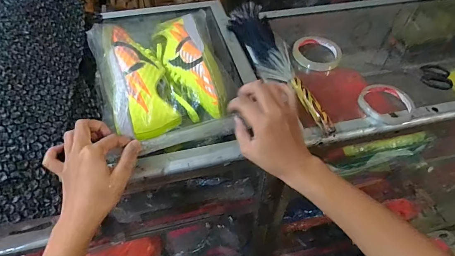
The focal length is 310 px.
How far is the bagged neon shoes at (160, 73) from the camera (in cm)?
48.3
